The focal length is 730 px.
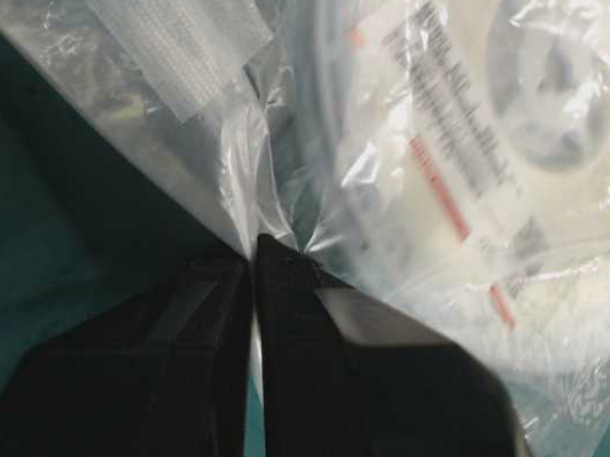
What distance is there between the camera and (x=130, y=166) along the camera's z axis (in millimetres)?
152

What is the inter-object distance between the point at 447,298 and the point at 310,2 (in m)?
0.084

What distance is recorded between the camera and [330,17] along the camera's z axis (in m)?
0.165

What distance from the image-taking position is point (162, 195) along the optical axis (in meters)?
0.155

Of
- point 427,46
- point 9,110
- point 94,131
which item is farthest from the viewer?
point 427,46

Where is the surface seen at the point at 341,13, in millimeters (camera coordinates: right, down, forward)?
(8, -49, 165)

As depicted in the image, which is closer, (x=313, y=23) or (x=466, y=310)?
(x=313, y=23)

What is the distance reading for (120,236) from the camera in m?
0.138

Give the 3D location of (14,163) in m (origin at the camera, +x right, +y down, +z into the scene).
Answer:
(-0.050, -0.011, 0.124)

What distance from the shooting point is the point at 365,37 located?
6.64 inches

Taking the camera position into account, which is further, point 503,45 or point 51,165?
point 503,45

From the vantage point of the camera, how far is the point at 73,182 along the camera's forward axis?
5.17 inches

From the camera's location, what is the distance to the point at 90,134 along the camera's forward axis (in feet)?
0.483

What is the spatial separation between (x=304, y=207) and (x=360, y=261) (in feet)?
0.065

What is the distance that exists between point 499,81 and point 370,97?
3.9cm

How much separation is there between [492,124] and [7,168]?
12.0cm

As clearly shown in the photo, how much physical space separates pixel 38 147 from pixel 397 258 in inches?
3.62

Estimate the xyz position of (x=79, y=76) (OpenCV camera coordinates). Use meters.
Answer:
(-0.045, -0.030, 0.143)

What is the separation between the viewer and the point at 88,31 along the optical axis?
142 mm

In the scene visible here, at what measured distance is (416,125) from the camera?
0.586 feet

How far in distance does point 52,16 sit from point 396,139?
0.083 m

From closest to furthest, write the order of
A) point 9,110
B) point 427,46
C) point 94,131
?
point 9,110, point 94,131, point 427,46

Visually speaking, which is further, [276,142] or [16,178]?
[276,142]
